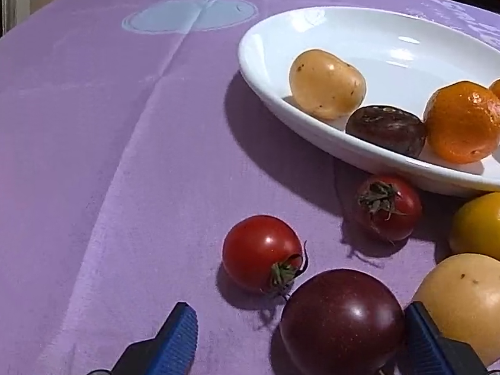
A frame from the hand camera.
What's the range from the camera to the white plate? -> 304 millimetres
Does the dark plum surpass 50 millimetres in width? -> nope
What is the depth value of the red tomato? -> 127 millimetres
I need the actual distance from the red tomato located at (261, 252) to the dark plum located at (341, 335), not the on-screen one. -> 42 millimetres
